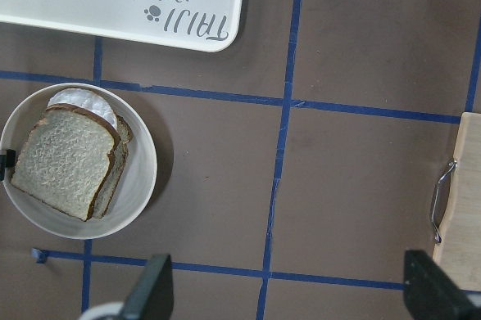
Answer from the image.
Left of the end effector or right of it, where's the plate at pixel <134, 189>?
left
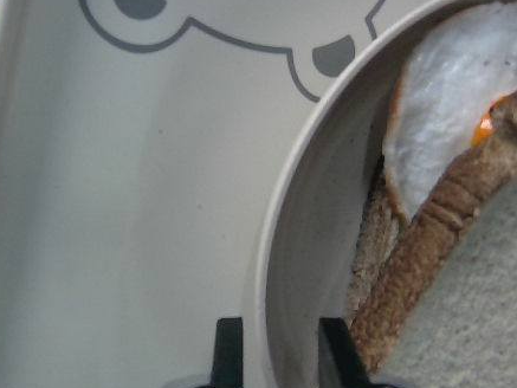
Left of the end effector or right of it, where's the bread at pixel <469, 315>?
right
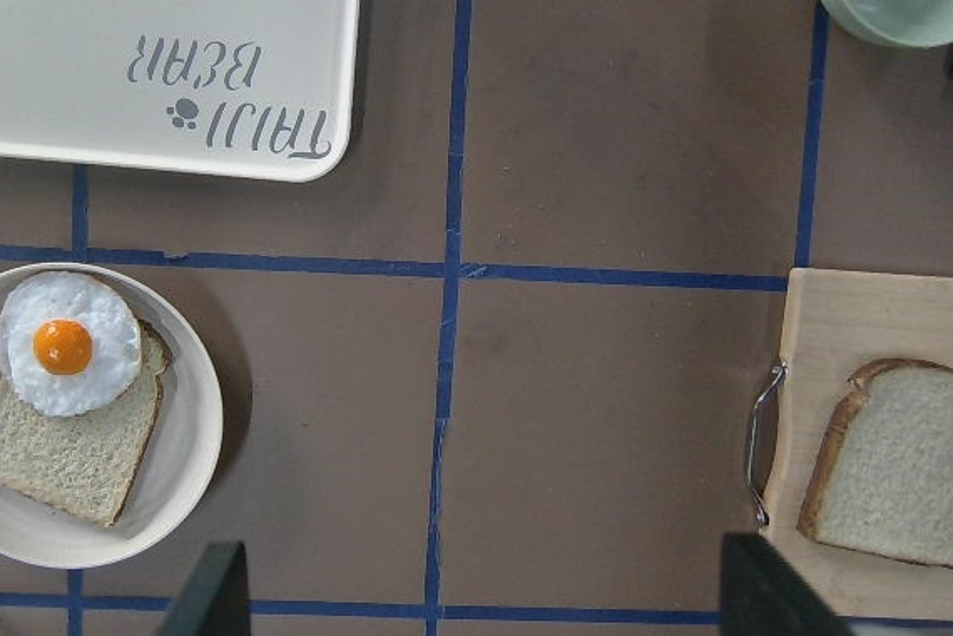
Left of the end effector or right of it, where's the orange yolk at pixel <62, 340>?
left
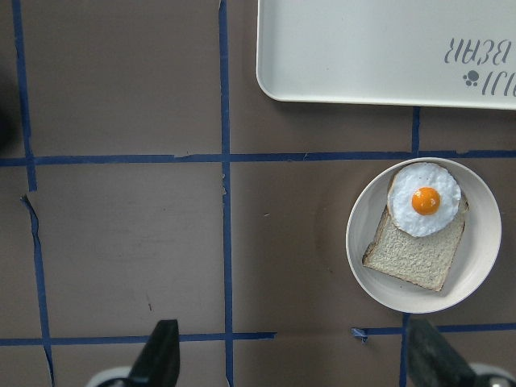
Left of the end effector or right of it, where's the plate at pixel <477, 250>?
right
